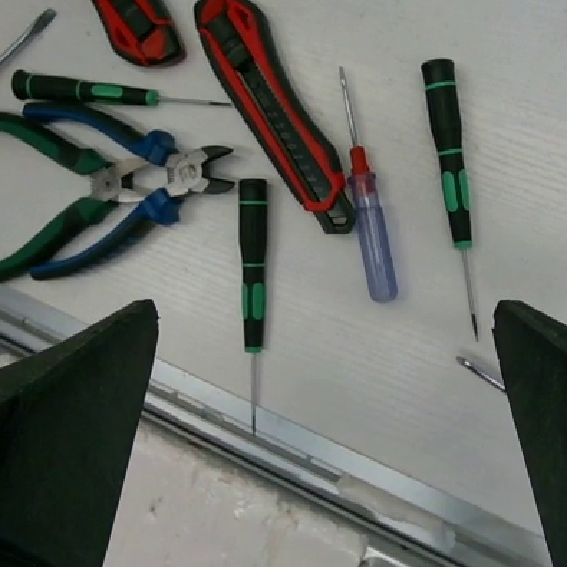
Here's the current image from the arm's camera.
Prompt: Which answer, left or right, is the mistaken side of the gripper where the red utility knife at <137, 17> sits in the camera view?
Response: right

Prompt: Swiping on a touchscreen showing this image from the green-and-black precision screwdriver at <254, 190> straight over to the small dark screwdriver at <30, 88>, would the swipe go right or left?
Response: left

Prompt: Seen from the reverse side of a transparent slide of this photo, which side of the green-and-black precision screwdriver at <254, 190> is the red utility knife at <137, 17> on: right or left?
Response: right

